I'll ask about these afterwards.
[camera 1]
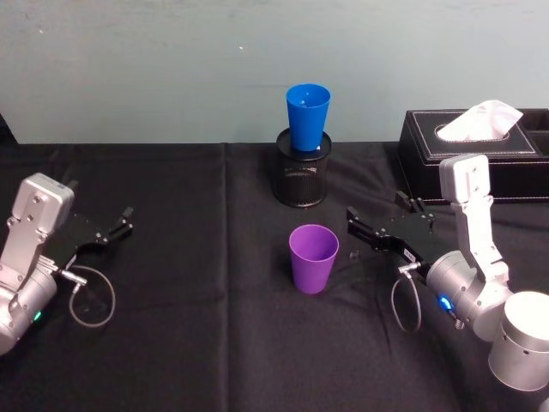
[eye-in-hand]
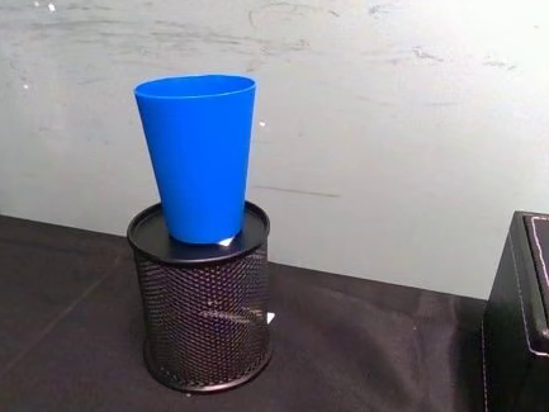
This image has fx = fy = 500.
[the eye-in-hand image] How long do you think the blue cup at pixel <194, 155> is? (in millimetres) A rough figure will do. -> 97 millimeters.
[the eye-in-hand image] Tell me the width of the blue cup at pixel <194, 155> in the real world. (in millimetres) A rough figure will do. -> 51 millimeters.
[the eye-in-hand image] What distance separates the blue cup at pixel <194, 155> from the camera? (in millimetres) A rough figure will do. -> 247 millimeters.
